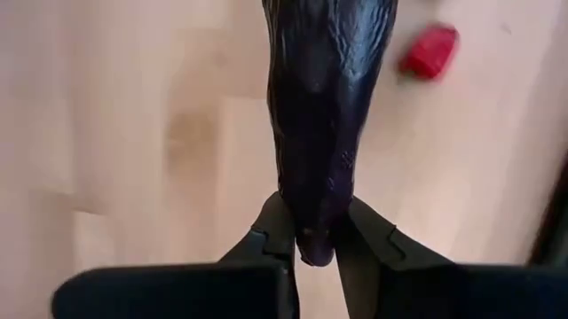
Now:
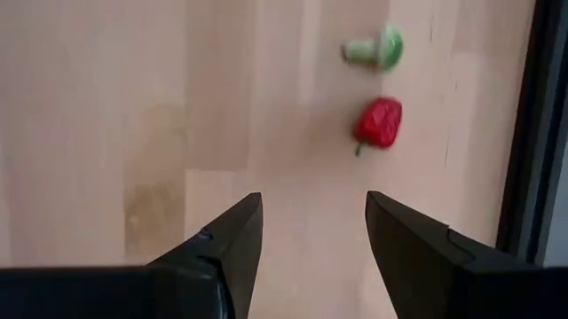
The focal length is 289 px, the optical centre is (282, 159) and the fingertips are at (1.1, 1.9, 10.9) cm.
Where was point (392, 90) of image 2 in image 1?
[451, 15]
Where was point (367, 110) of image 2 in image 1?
[418, 38]
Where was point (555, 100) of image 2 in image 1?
out of view
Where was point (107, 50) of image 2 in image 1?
out of view
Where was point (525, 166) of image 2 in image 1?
out of view
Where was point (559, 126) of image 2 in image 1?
out of view
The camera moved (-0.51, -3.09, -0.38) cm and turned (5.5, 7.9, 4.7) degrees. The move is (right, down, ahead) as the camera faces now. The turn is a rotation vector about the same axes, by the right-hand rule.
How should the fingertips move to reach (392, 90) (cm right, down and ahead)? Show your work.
Match in image 1: (451, 15)
Lens distortion: small
Corrected for the turn = (451, 15) rotated by (-5.5, -7.9, -4.7) degrees = (386, 46)
Parallax in y = 46 - 90 = -44 px
Pixels from centre = 46 - 159 = -113 px
Depth = (focal length * move down - pixels from centre * move ahead) / parallax = (289 * (-3.09) - (-113) * (-0.38)) / (-44) = (-893.01 - 42.94) / (-44) = -935.95 / (-44) = 21.3 cm
Right of the camera = (x - centre x) * depth / focal length = (392 - 282) * 21.3 / 289 = 8.1 cm
Down from the camera = (y - centre y) * depth / focal length = (90 - 159) * 21.3 / 289 = -5.1 cm
From the fingertips = (right, down, depth) - fingertips = (8.1, -5.1, 21.3) - (1.1, 1.9, 10.9) = (7.0, -7.0, 10.4) cm
Between the fingers? no
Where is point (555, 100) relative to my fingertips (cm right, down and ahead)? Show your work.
Match in image 1: out of view, so can't triangulate
Depth by eye ≈ 18.8 cm
Right of the camera ≈ 18.0 cm
Down from the camera ≈ -3.9 cm
From the fingertips = (right, down, depth) - fingertips = (18.0, -3.9, 18.8) - (1.1, 1.9, 10.9) = (16.9, -5.8, 7.9) cm
Between the fingers? no
